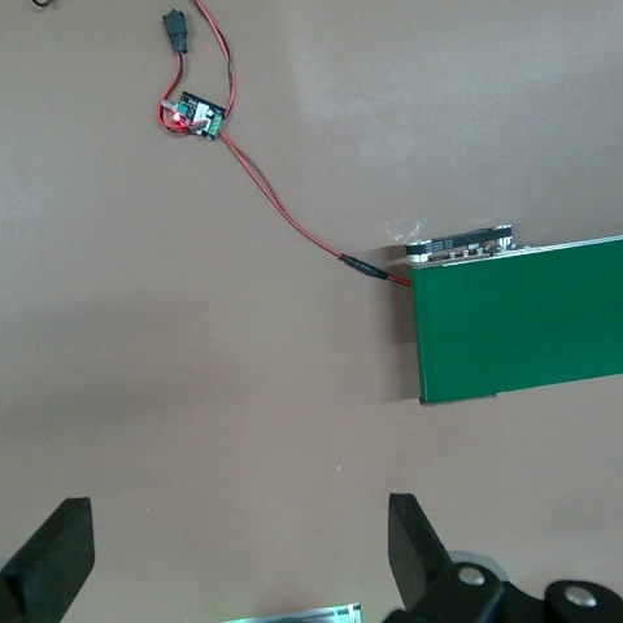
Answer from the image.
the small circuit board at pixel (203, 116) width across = 3.5 cm.
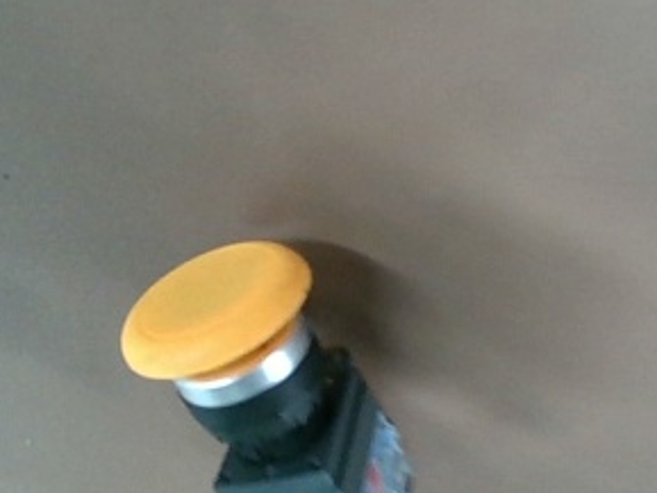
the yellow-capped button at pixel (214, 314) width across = 3.9 cm.
